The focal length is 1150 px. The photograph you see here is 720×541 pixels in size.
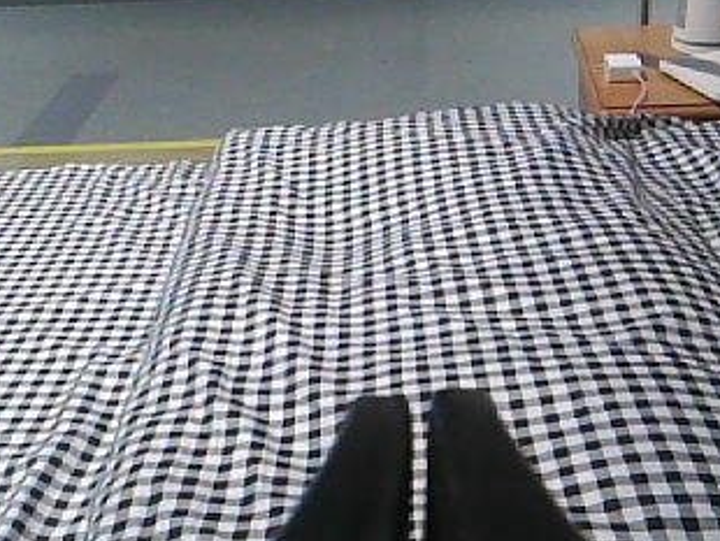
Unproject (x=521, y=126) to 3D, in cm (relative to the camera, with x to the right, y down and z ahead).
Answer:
(19.0, -16.9, 133.7)

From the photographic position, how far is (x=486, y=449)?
0.106m

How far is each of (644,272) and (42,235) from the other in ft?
2.369

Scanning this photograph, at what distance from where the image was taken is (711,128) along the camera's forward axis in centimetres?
142.4

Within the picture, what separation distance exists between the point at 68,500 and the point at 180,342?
0.495 feet

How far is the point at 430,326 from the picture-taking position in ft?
3.087

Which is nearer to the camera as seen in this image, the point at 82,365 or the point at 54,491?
the point at 54,491

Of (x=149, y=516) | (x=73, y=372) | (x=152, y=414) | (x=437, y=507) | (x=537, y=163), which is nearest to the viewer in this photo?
(x=437, y=507)

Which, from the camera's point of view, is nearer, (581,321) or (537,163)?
(581,321)

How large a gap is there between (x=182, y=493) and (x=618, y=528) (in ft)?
0.927

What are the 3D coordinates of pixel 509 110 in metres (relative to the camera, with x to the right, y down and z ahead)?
(0.187, -0.199, 1.421)

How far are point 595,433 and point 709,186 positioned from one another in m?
0.576

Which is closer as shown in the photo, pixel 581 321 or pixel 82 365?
pixel 581 321

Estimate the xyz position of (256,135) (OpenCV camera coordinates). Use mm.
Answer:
(-130, -170, 1453)

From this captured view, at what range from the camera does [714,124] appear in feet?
4.727

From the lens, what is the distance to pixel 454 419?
0.108 m

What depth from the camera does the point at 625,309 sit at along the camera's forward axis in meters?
0.914

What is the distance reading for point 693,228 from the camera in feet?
3.714

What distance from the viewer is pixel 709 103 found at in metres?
1.627

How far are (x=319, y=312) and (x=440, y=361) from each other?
0.503 feet

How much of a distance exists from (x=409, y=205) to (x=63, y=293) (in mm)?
371

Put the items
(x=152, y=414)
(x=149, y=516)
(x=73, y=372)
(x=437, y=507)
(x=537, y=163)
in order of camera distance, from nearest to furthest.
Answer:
(x=437, y=507) → (x=149, y=516) → (x=152, y=414) → (x=73, y=372) → (x=537, y=163)

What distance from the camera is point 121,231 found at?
4.426 feet
